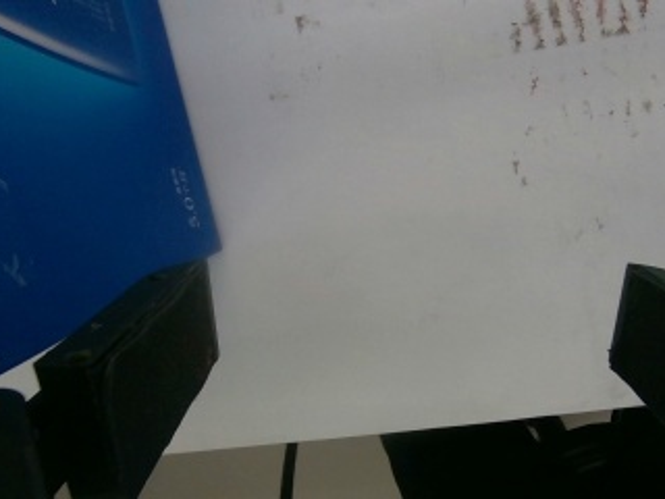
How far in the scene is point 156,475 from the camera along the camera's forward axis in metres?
1.15

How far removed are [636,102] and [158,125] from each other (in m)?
0.25

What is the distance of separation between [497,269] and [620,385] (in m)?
0.11

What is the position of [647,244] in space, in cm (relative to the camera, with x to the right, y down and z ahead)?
(18.4, -0.3, 24.9)

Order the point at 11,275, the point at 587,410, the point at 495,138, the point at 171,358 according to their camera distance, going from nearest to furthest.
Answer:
the point at 171,358 → the point at 11,275 → the point at 495,138 → the point at 587,410

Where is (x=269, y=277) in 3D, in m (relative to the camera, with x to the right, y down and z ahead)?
(-0.039, 0.017, 0.281)

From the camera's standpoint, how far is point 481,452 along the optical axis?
17.29 inches

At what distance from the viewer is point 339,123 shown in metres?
0.26

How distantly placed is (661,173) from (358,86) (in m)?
0.18

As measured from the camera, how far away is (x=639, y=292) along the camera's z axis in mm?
82

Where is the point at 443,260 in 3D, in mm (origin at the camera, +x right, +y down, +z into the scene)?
(67, 7, 266)

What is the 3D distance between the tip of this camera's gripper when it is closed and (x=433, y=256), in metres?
0.16

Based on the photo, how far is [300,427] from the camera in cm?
30.2

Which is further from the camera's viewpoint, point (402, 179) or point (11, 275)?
point (402, 179)

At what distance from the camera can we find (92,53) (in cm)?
18.9

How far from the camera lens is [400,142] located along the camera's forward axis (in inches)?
10.01

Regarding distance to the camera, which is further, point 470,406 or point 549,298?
point 470,406

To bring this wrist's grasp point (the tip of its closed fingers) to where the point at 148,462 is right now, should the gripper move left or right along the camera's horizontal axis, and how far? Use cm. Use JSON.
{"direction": "left", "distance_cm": 4.8}

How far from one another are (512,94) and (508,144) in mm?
27

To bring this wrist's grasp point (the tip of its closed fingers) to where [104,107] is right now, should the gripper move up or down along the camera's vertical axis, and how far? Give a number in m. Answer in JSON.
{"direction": "up", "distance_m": 0.065}

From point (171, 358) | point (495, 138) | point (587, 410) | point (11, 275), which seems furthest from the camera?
point (587, 410)

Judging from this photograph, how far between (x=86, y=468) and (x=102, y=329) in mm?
20

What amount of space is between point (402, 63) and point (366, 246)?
0.10 m

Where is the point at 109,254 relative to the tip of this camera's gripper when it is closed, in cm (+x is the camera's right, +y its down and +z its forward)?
(-10.4, -0.5, 6.7)

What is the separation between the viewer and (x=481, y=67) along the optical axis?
0.788 feet

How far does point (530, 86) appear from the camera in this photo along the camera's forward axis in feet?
0.78

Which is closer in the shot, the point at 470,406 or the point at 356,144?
the point at 356,144
